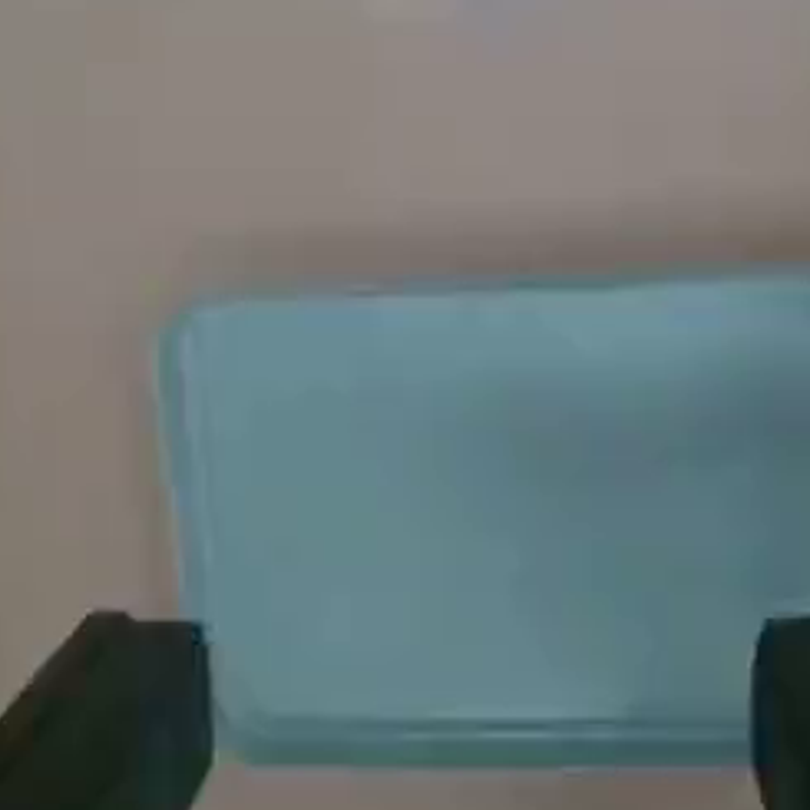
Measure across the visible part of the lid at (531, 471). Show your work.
True size ≈ 24.4 cm
Edges: (521, 284), (547, 763)
Size in the image = sqrt((547 - 521)^2 + (763 - 284)^2) = 480 px
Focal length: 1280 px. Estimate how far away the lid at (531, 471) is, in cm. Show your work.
Distance from the camera = focal length * true size / size in the image = 1280 * 24.4 / 480 = 65.1 cm
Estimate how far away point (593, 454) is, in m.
0.613
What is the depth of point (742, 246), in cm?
59.6
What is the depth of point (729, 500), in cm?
61.2
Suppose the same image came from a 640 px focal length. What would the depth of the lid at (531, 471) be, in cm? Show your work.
Distance from the camera = focal length * true size / size in the image = 640 * 24.4 / 480 = 32.5 cm
